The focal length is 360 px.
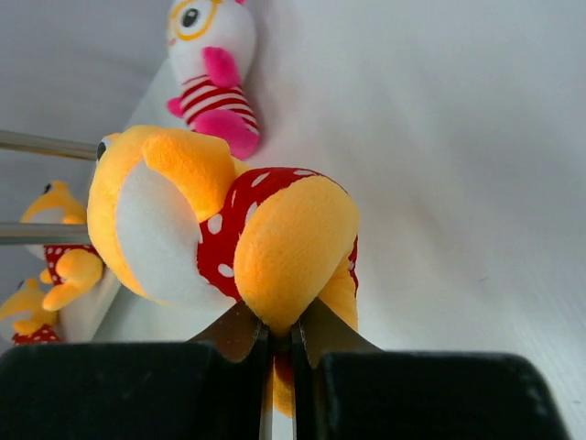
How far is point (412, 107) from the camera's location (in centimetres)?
27.5

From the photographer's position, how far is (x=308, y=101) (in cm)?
35.3

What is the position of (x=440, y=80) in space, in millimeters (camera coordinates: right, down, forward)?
(108, -104, 259)

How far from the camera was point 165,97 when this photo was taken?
1.892 ft

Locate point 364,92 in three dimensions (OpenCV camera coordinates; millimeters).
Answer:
(62, -112, 306)

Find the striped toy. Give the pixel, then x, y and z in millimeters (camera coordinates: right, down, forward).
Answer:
(209, 69), at (-76, -140, 326)

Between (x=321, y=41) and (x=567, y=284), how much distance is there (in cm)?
28.5

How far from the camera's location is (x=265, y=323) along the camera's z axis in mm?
88

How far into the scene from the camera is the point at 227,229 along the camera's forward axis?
13.4 cm

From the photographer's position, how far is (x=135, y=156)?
14.0 centimetres

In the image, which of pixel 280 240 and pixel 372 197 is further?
pixel 372 197

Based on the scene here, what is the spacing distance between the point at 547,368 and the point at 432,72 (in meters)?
0.209

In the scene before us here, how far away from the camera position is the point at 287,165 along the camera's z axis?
36.8 cm

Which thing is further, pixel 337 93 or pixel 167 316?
pixel 167 316

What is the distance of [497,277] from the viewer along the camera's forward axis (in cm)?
22.7

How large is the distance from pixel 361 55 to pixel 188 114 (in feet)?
0.567

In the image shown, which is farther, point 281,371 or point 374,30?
point 374,30

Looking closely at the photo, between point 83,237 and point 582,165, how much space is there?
1.544 ft
